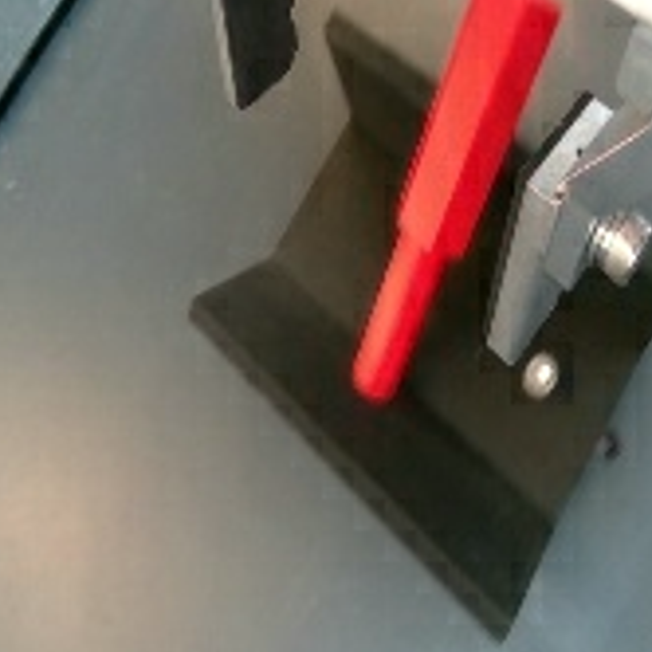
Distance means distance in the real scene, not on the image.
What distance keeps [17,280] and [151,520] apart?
104mm

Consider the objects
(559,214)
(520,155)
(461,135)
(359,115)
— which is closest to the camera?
(559,214)

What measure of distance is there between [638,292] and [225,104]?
16.9 centimetres

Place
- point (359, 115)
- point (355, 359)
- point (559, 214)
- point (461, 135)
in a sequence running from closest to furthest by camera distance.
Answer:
point (559, 214), point (461, 135), point (355, 359), point (359, 115)

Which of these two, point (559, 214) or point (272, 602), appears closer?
point (559, 214)

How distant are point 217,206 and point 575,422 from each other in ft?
0.482

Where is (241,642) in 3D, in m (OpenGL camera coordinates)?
(-0.029, -0.081, -0.212)

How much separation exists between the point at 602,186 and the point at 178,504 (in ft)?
0.587

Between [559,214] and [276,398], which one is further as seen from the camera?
[276,398]

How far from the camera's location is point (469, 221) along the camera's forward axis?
166 mm

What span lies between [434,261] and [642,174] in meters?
0.091

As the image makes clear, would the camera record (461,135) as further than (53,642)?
No

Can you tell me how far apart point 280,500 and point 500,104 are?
4.95 inches

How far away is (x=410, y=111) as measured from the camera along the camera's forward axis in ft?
0.616

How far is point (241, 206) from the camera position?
0.802 feet

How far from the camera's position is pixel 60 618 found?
0.231 m

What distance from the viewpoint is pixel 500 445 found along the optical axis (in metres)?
0.195

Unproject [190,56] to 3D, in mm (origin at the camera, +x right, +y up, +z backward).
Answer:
(-59, 88, -265)

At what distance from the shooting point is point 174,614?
0.721ft

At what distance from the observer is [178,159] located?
257 mm

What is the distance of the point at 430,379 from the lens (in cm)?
20.5

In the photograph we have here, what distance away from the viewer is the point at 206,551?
0.221m

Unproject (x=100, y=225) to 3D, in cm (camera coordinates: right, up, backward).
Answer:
(-9.5, 3.2, -26.1)
